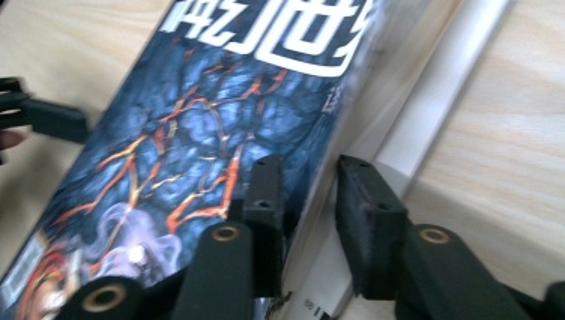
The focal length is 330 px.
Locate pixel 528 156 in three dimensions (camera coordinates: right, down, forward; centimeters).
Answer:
(7.5, -0.1, 10.1)

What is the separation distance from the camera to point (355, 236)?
0.256 ft

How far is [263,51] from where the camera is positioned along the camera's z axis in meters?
0.153

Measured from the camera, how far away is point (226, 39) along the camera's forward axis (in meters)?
0.169

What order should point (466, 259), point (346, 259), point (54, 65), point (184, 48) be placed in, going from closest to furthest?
point (466, 259), point (346, 259), point (184, 48), point (54, 65)

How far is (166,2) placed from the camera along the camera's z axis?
229mm

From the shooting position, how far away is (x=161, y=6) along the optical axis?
23.0cm

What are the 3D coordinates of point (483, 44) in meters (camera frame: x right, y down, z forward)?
(0.072, -0.042, 0.117)

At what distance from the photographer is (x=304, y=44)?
0.143m

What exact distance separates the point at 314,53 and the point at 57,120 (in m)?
0.169

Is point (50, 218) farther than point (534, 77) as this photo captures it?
Yes

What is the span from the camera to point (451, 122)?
114mm

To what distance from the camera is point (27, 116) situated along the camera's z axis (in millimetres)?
200

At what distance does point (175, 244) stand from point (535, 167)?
135 millimetres

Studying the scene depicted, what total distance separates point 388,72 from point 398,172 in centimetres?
3.6

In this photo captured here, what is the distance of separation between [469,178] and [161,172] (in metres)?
0.132

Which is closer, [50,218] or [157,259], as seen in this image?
[157,259]

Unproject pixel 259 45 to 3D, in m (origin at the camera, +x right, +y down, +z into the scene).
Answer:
(-0.011, -0.055, 0.156)

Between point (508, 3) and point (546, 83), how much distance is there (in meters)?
0.035

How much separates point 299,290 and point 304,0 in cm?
12.6

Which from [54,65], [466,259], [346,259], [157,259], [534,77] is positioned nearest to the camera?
[466,259]

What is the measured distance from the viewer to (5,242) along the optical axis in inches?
8.99

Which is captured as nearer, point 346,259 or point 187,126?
point 346,259
